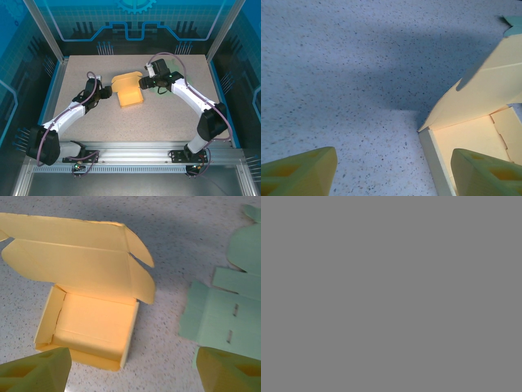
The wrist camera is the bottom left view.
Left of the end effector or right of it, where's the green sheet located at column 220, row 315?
right
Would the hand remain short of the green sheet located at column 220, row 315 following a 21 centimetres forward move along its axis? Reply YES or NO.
NO
